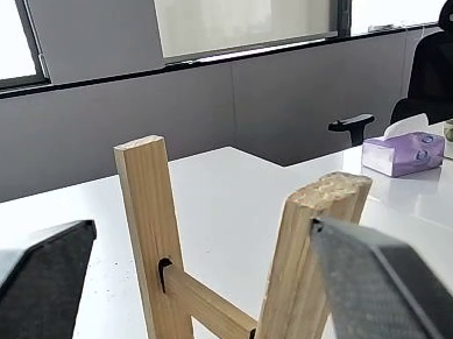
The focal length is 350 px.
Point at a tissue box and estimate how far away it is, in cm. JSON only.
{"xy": [409, 153], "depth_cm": 68.8}
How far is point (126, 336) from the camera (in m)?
0.399
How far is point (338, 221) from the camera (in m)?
0.093
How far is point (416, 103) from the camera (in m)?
1.531
